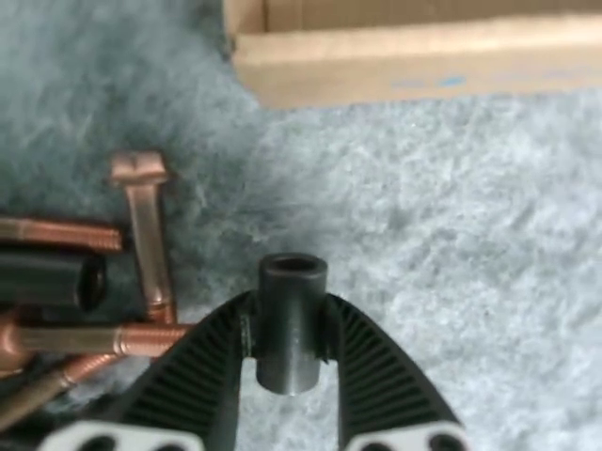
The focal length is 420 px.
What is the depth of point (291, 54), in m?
0.075
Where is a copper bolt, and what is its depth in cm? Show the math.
Pixel: (138, 171)
Edge pixels: (138, 153), (147, 307)
Apparent size = sqrt((147 - 138)**2 + (307 - 153)**2) = 154 px
Real size ~ 4.7 cm
Depth = focal length * real size / apparent size = 420 * 4.7 / 154 = 12.8 cm
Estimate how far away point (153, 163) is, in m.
0.119
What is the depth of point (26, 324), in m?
0.128
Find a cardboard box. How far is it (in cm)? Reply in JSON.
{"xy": [302, 52], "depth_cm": 7.5}
